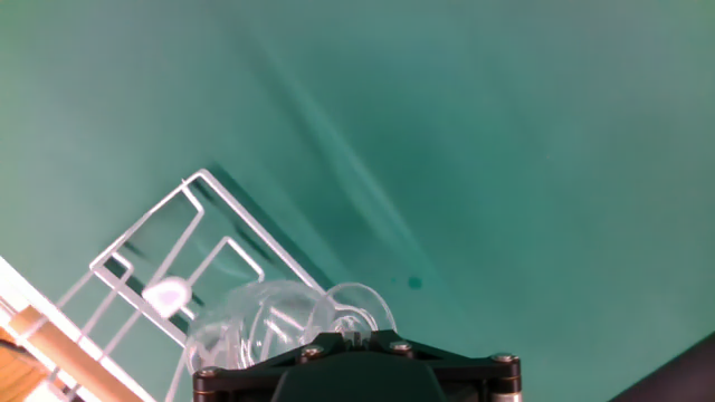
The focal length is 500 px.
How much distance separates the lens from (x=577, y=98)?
1.398ft

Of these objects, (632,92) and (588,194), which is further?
(588,194)

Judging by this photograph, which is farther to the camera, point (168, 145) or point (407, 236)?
point (407, 236)

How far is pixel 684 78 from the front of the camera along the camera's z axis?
16.69 inches

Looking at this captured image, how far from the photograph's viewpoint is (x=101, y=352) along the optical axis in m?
0.49

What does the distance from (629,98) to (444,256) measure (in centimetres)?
20.7

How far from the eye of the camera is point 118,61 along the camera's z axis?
1.307 ft

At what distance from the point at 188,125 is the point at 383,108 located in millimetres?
163

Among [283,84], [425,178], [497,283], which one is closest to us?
[283,84]

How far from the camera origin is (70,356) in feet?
0.90

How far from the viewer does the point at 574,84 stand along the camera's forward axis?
0.42m

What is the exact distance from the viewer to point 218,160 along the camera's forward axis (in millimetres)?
429

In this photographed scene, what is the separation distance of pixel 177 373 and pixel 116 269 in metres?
0.12

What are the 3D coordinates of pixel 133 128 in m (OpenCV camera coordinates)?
(-0.188, -0.065, 0.417)

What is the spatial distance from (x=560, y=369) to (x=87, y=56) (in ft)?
1.71

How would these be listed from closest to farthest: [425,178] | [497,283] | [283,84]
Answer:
1. [283,84]
2. [425,178]
3. [497,283]

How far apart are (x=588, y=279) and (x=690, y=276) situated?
102 mm

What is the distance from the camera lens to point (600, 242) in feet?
1.55

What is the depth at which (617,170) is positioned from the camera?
450mm

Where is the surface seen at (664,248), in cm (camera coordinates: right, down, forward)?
(28.6, 3.8, 47.9)

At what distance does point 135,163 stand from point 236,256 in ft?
0.38

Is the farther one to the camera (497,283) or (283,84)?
(497,283)

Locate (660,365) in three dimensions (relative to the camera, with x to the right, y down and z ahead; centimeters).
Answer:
(31.2, 16.4, 52.7)
